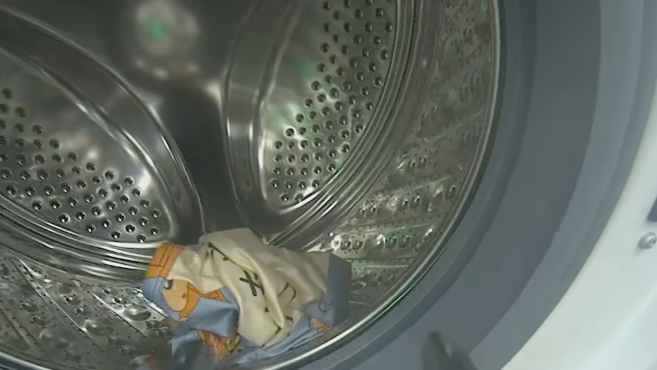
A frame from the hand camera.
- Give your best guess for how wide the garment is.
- 7.8cm
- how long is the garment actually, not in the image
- 12.1cm
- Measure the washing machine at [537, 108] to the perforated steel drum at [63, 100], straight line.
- 40.1cm
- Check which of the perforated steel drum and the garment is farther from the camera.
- The perforated steel drum
